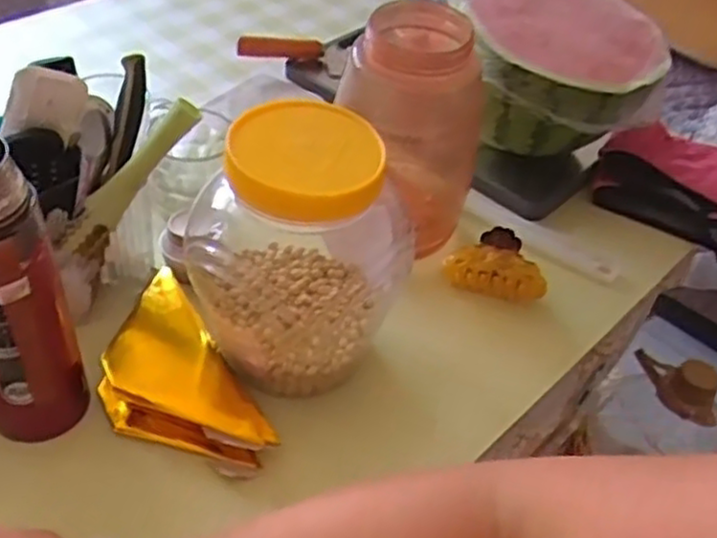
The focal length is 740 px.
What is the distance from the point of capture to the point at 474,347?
0.58 m

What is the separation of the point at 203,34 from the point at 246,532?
2.273ft

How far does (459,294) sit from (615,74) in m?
0.24

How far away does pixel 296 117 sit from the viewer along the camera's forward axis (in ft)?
1.50

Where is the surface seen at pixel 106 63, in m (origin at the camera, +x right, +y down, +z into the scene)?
(-0.305, -0.249, 0.874)

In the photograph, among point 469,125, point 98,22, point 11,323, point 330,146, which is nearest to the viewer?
point 11,323

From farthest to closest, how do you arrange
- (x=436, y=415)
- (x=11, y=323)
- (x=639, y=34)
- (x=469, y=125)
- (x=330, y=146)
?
(x=639, y=34) > (x=469, y=125) > (x=436, y=415) > (x=330, y=146) > (x=11, y=323)

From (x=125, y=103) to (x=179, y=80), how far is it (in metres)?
0.27

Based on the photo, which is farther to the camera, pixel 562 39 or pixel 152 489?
pixel 562 39

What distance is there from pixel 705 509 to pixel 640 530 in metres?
0.03

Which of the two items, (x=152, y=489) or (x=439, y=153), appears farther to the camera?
(x=439, y=153)

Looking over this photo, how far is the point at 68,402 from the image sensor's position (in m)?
0.47

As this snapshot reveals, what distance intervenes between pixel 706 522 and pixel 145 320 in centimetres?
44.2

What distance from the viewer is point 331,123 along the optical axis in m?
0.46

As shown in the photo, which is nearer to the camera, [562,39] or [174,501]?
[174,501]

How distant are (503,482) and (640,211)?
1.511 feet

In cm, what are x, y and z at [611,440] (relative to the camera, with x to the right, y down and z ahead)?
(33.7, 23.0, 100.8)

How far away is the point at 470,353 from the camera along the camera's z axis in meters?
0.58

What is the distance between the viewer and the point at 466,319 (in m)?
0.60

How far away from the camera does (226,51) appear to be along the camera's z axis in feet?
2.79

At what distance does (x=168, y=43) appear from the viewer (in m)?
0.88

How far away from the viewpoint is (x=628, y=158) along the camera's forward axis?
74.3cm

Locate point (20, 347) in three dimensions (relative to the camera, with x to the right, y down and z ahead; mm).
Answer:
(-194, 46, 413)
